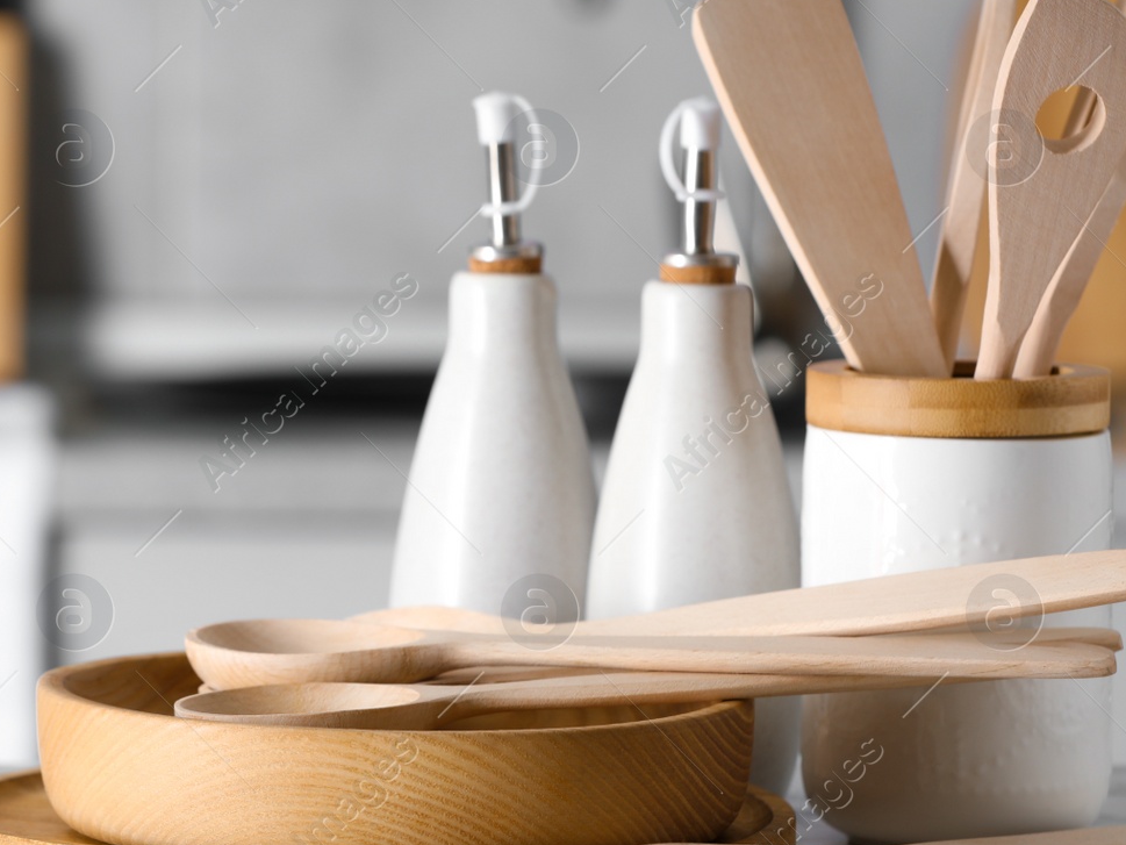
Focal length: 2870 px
depth of the white ceramic oil bottle at column 698, row 445
In centimeters, please.
92.4

Work out how far the spot at pixel column 510, row 278 is from the camera's viewpoint. In centimeters, please.
94.4

Is the separation between the wooden bowl at column 382, row 777 and the camera under 110 cm? Yes or no?
Yes

Give me the direct distance from the wooden bowl at column 382, row 777 to the wooden serving spoon at column 508, row 694. In centimeters, please.
6.1

How far into the scene is the wooden serving spoon at column 508, row 694, counting from the camera (centimeters)?
84.5

What's the camera's distance to the wooden spoon at column 691, row 656 (centimeters)?
82.8

How far does the camera sit from the spot at pixel column 496, row 559 (centimeters)?
93.6

